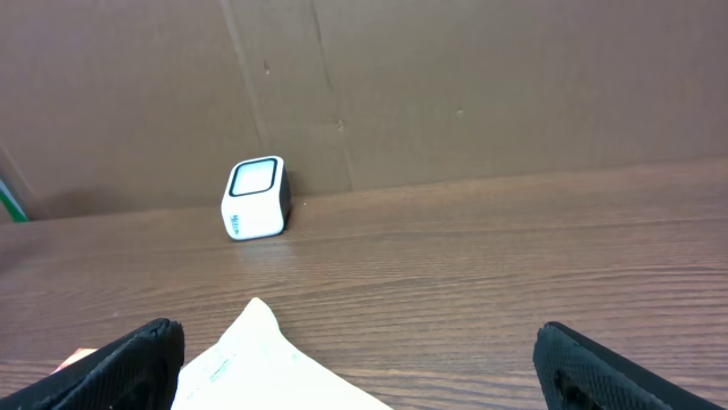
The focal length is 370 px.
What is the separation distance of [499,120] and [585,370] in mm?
550

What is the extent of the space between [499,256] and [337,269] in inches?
7.53

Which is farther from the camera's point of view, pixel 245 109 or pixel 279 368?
pixel 245 109

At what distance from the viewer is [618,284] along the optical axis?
34.8 cm

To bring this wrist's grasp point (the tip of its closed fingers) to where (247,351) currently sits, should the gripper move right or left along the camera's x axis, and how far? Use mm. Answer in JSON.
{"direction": "left", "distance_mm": 94}

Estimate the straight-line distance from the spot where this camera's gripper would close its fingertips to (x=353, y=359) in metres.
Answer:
0.251

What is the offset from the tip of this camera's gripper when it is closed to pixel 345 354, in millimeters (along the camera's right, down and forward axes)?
(-14, 101, 236)

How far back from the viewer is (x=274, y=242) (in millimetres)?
544

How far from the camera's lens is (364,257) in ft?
1.524

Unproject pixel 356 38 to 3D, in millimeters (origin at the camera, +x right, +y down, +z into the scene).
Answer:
(-6, -249, 554)

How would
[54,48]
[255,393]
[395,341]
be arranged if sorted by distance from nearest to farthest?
[255,393] → [395,341] → [54,48]

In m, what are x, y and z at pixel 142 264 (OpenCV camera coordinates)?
(-0.331, 0.093, 0.556)

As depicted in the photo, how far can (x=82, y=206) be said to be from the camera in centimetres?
82.4

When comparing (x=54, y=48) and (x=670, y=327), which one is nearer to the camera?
(x=670, y=327)

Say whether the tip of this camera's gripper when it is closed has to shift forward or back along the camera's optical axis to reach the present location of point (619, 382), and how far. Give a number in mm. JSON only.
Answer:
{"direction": "back", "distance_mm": 30}

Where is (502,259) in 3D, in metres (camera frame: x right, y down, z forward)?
(0.159, 0.062, 0.413)

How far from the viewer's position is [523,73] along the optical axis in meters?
0.536

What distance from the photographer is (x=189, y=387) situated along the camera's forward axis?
29.0 cm

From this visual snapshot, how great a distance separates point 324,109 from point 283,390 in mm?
449

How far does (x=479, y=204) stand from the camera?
53.8 centimetres

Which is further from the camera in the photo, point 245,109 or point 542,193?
point 245,109

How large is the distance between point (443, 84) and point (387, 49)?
3.93 inches

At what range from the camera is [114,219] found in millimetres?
758

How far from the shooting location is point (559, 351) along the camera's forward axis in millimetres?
84

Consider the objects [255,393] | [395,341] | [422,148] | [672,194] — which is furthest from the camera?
[422,148]

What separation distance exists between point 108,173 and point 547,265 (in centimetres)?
82.8

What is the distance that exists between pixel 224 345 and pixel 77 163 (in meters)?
0.689
